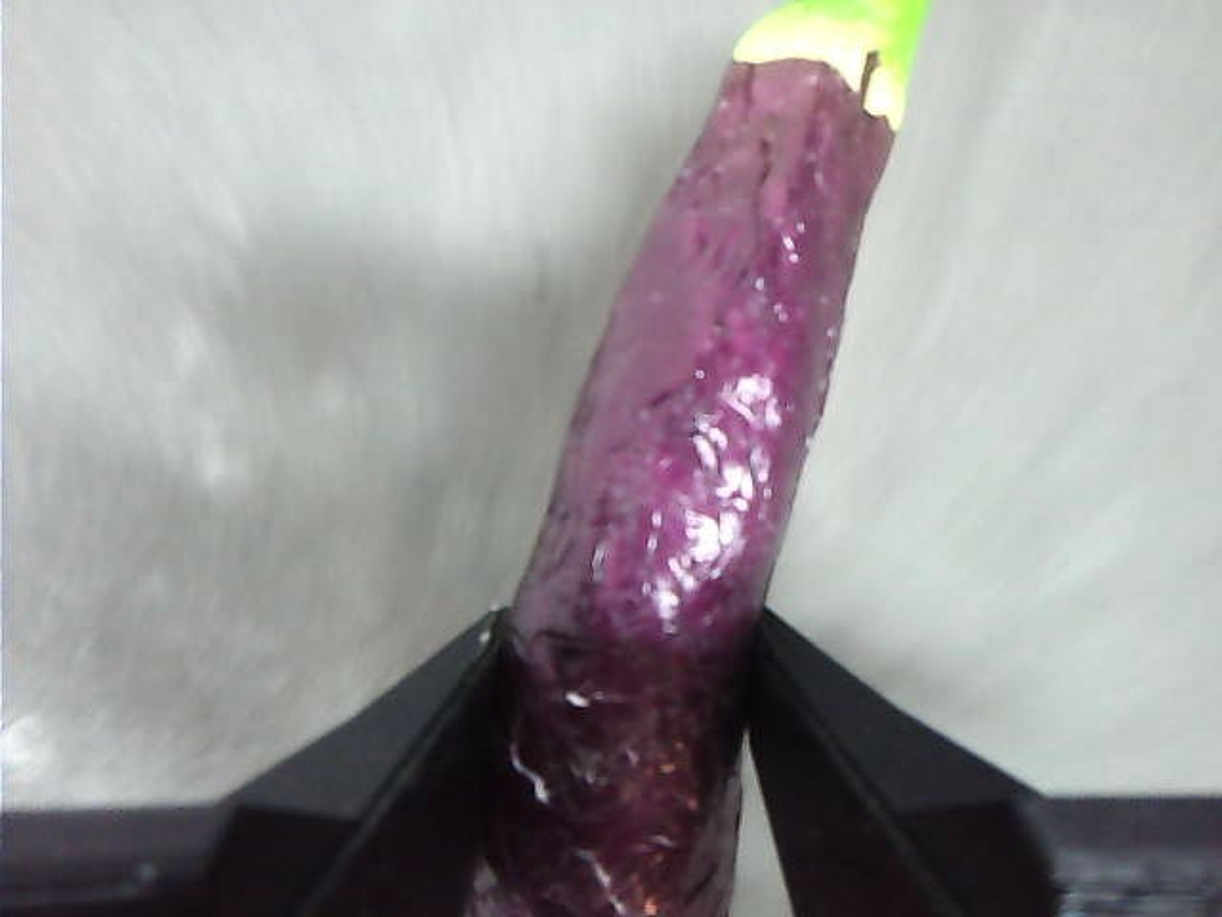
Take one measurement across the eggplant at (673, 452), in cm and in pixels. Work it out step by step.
Physical size ≈ 2.9 cm
Endpoints: (569, 430), (796, 480)
Apparent size = √((796 − 569)² + (480 − 430)²) = 232 px
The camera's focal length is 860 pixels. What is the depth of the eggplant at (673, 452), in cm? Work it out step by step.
Distance from the camera = focal length × physical size / apparent size = 860 × 2.9 / 232 = 10.8 cm
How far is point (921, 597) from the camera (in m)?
0.169
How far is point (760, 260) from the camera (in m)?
0.107
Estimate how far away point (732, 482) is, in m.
0.101
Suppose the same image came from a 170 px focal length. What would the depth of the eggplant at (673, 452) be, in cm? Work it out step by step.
Distance from the camera = focal length × physical size / apparent size = 170 × 2.9 / 232 = 2.1 cm
